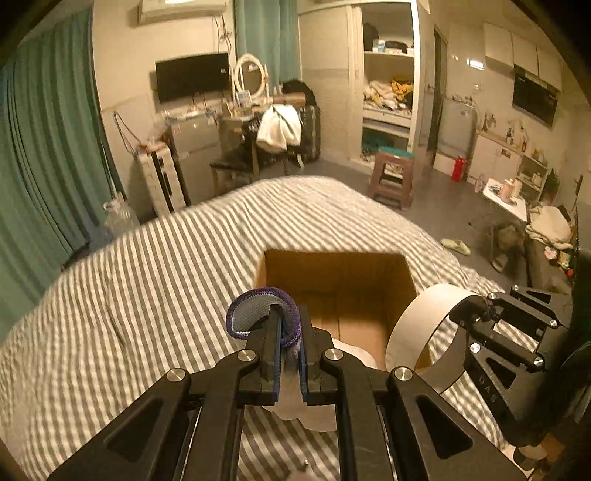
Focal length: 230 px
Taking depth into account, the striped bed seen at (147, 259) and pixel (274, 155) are 1.12 m apart.
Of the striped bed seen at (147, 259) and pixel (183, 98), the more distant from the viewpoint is pixel (183, 98).
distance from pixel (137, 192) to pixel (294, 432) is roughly 2.29 m
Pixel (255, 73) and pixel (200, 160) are 1.18 m apart.
